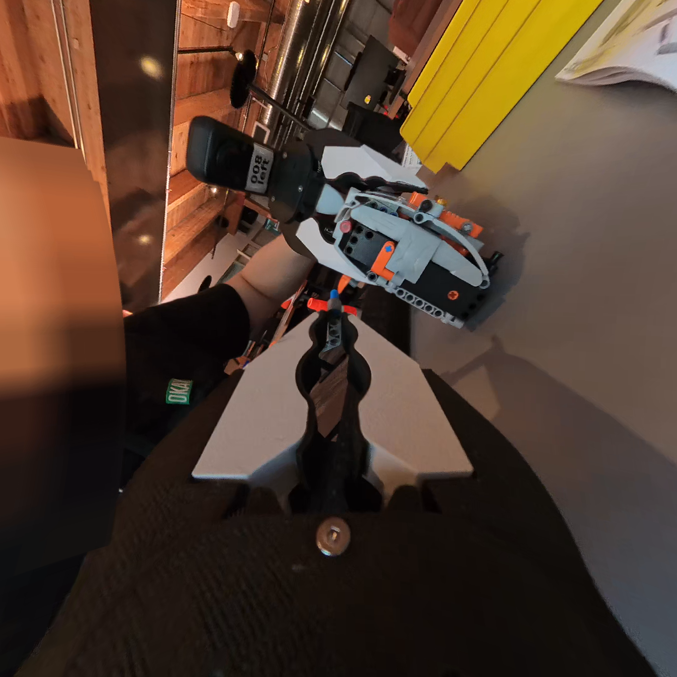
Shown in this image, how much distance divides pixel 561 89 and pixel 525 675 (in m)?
0.40

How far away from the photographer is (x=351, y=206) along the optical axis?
0.630ft

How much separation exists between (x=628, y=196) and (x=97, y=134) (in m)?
3.98

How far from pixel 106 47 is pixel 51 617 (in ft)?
12.07

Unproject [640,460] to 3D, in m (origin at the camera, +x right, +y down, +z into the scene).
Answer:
(0.109, 0.044, 0.103)

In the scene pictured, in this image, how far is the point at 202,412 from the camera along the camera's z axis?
0.261ft

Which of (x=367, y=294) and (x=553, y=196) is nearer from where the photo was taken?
(x=553, y=196)

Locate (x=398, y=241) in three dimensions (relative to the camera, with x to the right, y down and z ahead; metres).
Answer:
(0.041, -0.067, 0.195)

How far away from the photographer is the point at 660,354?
11.1 cm

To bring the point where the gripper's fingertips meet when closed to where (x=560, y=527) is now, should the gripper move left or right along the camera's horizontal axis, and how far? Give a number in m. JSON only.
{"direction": "right", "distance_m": 0.044}

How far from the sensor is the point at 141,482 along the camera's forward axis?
6.3 centimetres

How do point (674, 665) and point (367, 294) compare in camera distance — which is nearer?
point (674, 665)

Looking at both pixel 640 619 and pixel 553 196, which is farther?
pixel 553 196

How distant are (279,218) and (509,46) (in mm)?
304

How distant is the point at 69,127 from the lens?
106.33 inches

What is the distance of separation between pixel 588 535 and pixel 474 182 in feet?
1.17

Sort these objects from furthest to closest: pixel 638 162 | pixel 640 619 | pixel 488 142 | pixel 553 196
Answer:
pixel 488 142 > pixel 553 196 > pixel 638 162 > pixel 640 619

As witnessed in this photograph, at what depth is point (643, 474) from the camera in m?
0.10

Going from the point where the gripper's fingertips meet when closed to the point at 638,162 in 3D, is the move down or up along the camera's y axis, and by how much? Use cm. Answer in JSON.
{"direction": "up", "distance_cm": 8.6}

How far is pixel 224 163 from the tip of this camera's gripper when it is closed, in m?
0.18

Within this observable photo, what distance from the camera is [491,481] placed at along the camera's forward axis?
6.3 cm

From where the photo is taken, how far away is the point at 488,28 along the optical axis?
0.951 feet

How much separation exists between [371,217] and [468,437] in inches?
6.33

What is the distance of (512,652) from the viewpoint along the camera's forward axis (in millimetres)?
38

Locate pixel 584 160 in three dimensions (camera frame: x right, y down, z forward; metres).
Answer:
(0.170, -0.123, 0.196)

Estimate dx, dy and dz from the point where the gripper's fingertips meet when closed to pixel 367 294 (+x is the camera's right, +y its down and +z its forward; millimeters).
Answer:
(47, -55, 292)

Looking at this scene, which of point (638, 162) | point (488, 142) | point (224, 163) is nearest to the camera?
point (638, 162)
